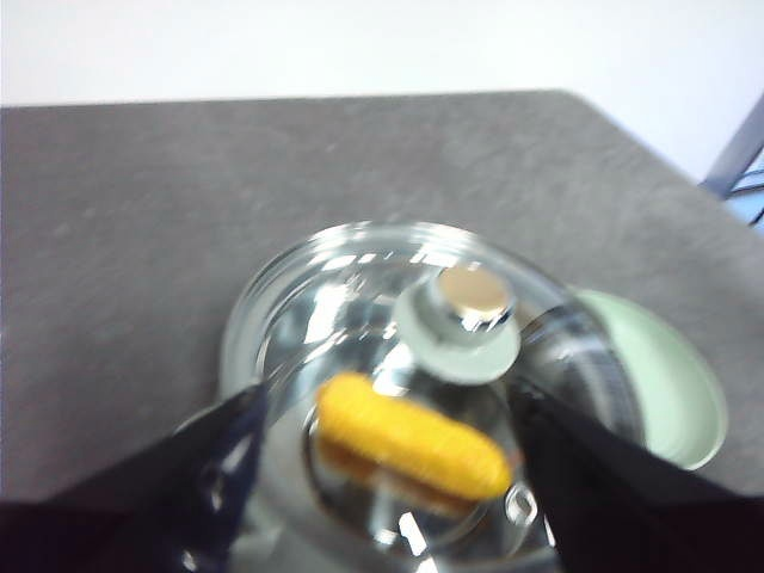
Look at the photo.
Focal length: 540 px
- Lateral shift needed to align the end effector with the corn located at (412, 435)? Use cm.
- 1.3 cm to the right.
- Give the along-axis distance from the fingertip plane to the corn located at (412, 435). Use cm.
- 16.4 cm.
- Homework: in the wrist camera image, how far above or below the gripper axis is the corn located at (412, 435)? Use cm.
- 12.9 cm down.
